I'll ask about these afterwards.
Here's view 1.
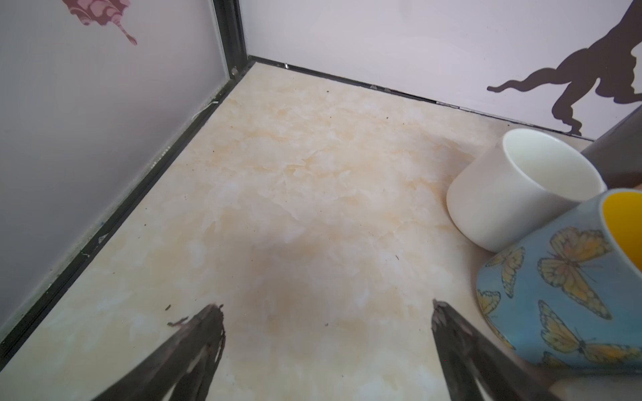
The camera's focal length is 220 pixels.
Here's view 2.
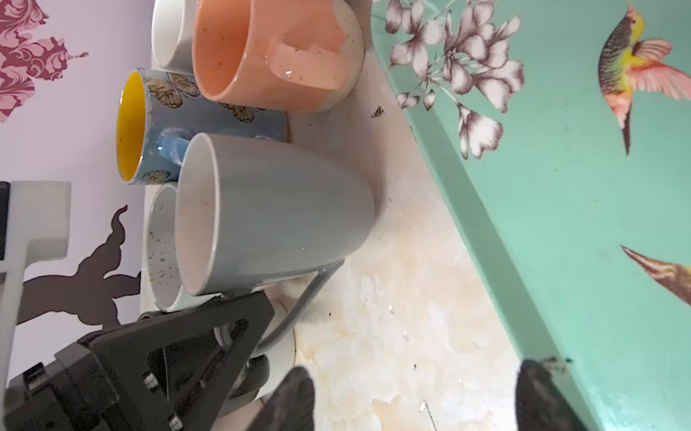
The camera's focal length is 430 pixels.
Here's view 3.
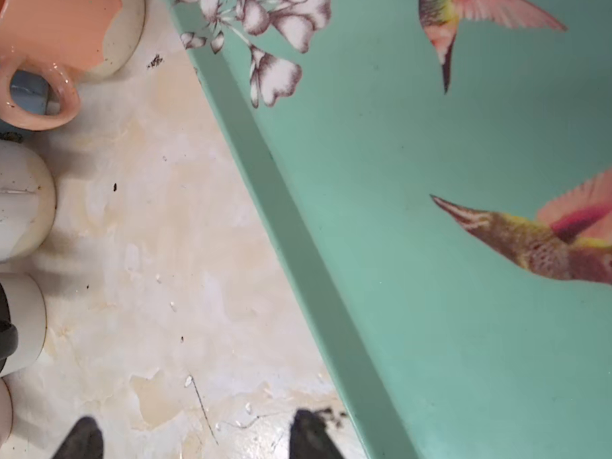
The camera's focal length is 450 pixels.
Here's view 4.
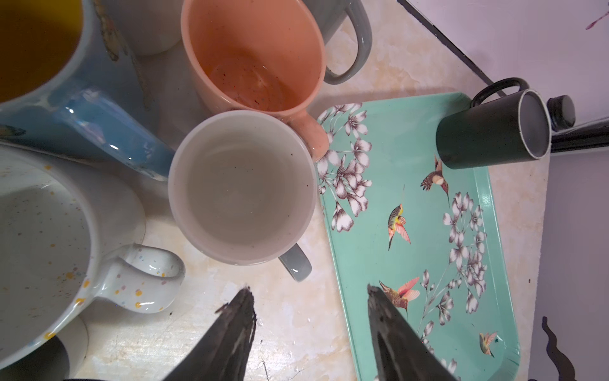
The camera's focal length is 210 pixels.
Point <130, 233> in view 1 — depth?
About 20.3 cm.
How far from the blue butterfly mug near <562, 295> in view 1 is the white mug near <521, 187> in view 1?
About 7.6 cm.
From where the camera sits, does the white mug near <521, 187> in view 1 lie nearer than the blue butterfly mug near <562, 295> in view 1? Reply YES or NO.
NO.
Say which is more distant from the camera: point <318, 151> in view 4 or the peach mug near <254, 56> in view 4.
I think the peach mug near <254, 56> in view 4.
